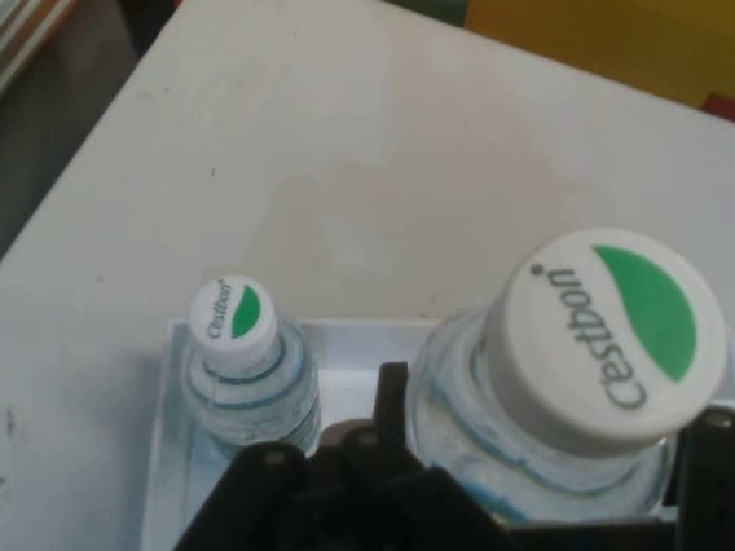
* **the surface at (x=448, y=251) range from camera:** 51.7 cm
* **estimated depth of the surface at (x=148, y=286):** 49.5 cm
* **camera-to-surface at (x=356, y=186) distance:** 53.4 cm
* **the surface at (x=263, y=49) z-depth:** 58.0 cm
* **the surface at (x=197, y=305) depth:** 29.3 cm
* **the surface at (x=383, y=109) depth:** 56.3 cm
